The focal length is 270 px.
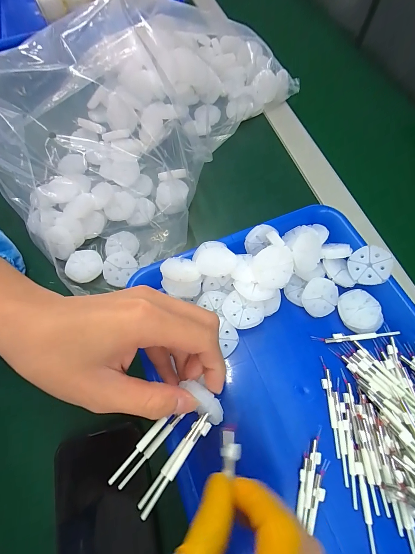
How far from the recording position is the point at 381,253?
264 millimetres

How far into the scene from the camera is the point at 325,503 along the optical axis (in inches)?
8.36

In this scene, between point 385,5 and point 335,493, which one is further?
point 385,5

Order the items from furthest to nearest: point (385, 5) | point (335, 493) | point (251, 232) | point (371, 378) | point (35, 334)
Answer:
point (385, 5) > point (251, 232) > point (371, 378) > point (335, 493) > point (35, 334)

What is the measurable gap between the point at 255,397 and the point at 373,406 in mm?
99

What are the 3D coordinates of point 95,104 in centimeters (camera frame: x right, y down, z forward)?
(-16.5, -25.4, 40.4)

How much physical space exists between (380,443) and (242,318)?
0.474 ft

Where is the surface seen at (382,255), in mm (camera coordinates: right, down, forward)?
(168, -21, 263)

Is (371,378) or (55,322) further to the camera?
(371,378)

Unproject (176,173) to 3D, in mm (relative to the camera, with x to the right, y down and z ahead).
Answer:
(-39, -127, 337)

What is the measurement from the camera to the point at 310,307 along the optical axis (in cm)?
26.8

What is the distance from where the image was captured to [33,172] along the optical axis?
0.850ft

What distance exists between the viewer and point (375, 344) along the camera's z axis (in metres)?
0.263

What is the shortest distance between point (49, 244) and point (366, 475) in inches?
14.63

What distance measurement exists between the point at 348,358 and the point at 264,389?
0.084 metres

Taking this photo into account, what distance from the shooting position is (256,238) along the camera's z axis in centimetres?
28.9

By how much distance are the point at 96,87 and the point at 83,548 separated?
23.80 inches

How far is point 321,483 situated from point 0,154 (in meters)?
0.392

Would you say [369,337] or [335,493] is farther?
[369,337]

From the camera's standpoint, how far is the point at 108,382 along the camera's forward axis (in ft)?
0.550

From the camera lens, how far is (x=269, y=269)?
25.0cm

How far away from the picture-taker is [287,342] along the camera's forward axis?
0.880 ft

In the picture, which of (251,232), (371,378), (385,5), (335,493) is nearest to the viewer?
(335,493)
